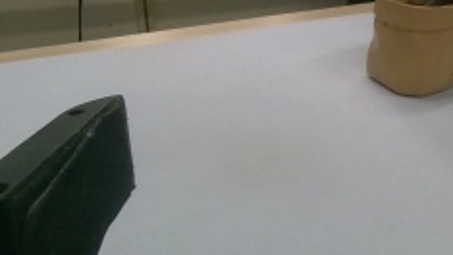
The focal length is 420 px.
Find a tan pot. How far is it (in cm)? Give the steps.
Position in the image: (415, 56)
Endpoints: (412, 93), (423, 7)
Apparent size = √((423 - 412)² + (93 - 7)²) = 87 px
True size ≈ 7.1 cm
Distance from the camera = focal length · true size / apparent size = 420 · 7.1 / 87 = 34.3 cm
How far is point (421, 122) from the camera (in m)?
0.31
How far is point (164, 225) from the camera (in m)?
0.21
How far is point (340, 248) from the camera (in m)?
0.20
